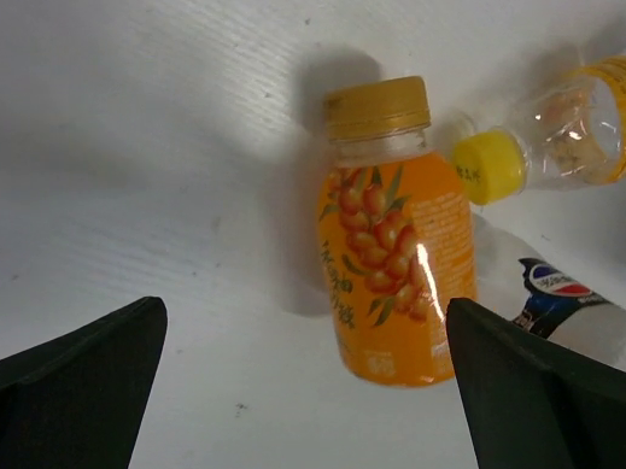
* **the yellow cap at (490, 168) depth (from camera) (m):** 0.209
* **distance camera to the surface at (369, 105) (m):** 0.172
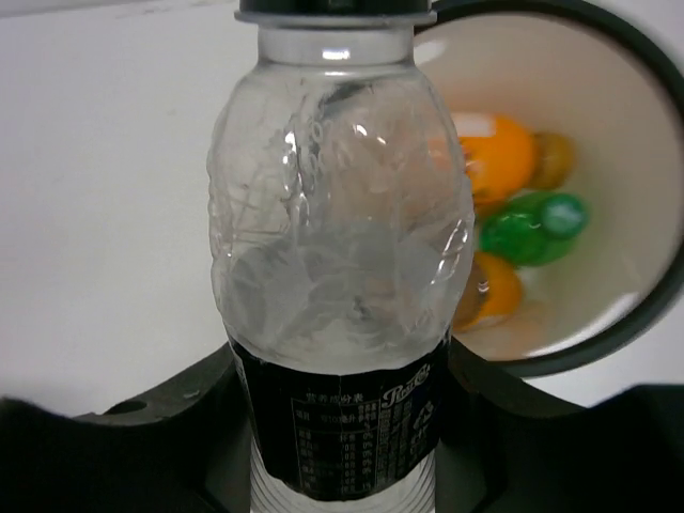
* **the surface at (110, 304) depth (from camera) (m):** 0.514
* **distance camera to the surface at (99, 27) (m):** 0.555
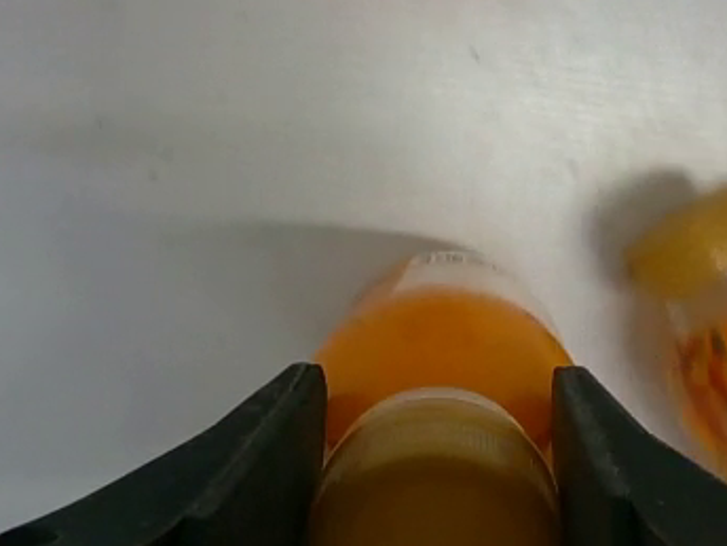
* **the white table at (43, 155) depth (from camera) (m):** 0.234
* **distance camera to the surface at (81, 51) (m):** 0.229
